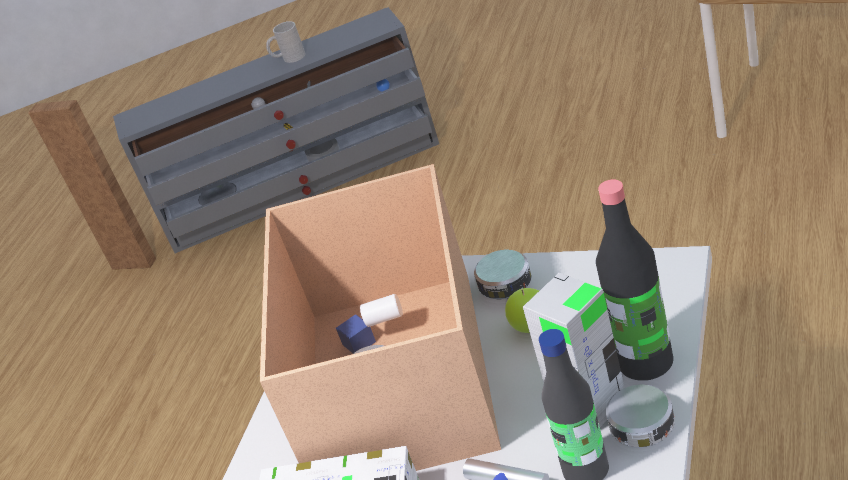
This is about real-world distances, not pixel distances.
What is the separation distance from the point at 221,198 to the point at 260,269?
248 millimetres

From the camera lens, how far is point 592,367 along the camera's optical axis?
151.4 centimetres

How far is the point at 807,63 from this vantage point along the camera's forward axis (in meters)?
3.587

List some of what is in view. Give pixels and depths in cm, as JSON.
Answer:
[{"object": "bottle", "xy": [632, 291], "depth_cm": 151.8}, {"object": "cylinder", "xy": [381, 310], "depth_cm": 176.3}]

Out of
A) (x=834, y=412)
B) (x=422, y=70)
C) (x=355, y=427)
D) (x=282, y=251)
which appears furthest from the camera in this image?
(x=422, y=70)

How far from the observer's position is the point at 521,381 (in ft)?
5.489

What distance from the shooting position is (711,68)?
3267mm

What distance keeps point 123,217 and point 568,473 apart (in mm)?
2312

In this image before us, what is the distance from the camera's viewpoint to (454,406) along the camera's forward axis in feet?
5.014

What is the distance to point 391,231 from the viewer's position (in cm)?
181.8

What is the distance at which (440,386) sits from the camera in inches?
59.28

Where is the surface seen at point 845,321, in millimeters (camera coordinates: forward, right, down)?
(2722, 964, 186)

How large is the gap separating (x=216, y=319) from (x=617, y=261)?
6.647ft

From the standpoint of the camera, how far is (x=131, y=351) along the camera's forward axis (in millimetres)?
3326

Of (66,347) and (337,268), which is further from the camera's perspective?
(66,347)

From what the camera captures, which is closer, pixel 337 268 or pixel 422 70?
pixel 337 268

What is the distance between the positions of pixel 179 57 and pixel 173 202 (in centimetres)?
137.4

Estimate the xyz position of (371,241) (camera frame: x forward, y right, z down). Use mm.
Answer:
(1825, -80, 2)
